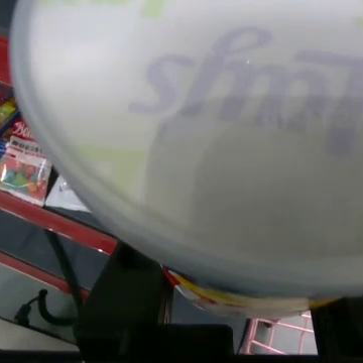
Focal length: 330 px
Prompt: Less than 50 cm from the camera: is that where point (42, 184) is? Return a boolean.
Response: false

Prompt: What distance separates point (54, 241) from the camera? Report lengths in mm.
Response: Around 1035 mm.

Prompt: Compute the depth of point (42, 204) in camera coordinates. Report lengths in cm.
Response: It's roughly 67.5 cm from the lens.

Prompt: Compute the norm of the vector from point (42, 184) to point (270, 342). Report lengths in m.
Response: roughly 0.743 m

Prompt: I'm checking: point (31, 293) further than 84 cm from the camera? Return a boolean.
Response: true

